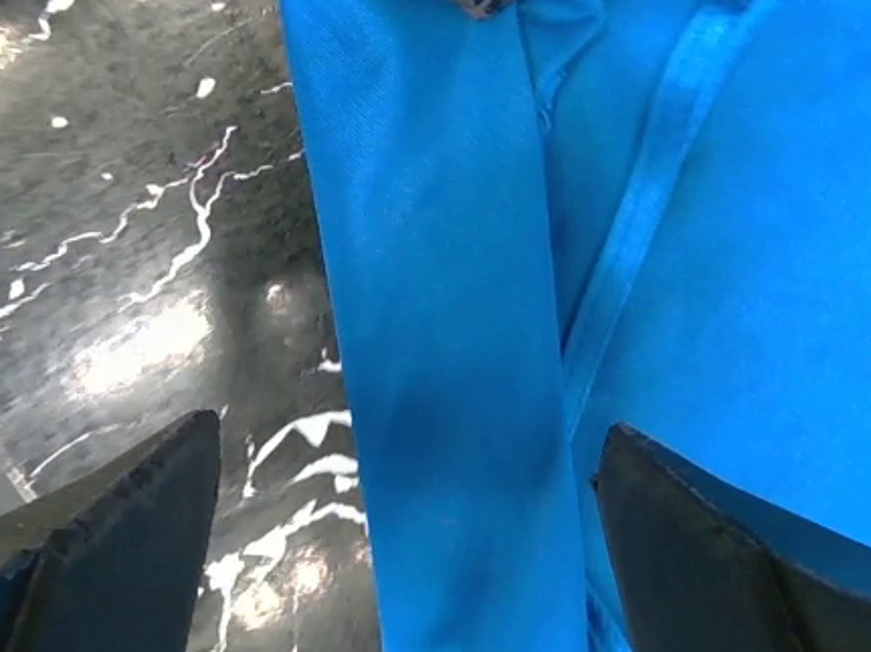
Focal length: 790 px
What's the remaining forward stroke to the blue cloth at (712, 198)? 4.5 centimetres
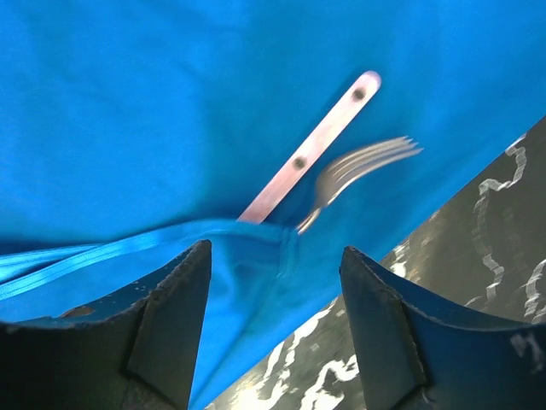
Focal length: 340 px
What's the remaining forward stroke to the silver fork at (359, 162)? 4.7 centimetres
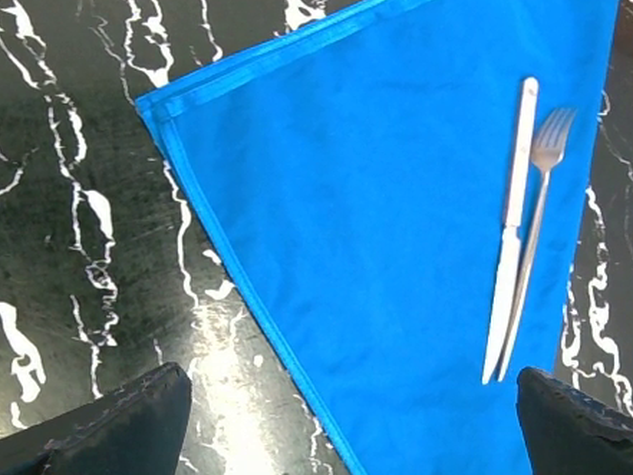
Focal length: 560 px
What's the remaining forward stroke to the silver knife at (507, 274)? 21.2 centimetres
